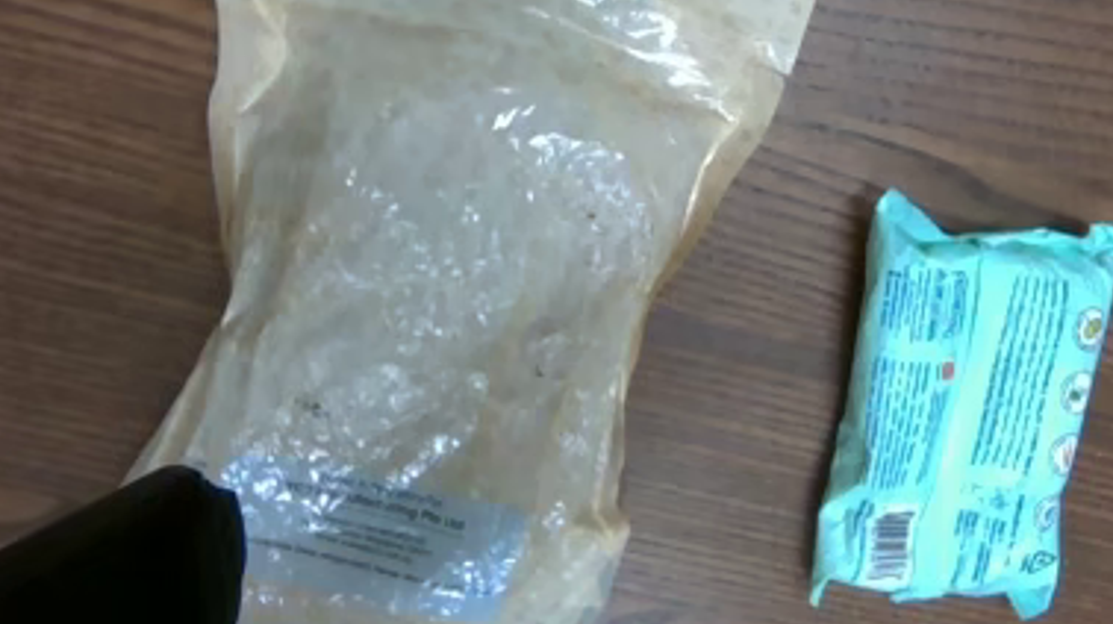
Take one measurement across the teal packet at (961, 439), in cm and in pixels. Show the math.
Actual size ≈ 11.6 cm
Edge pixels: (933, 596), (998, 234)
Size in the image = √((998 − 933)² + (596 − 234)²) = 368 px
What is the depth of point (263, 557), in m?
0.246
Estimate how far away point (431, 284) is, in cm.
24.6
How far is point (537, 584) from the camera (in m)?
0.263
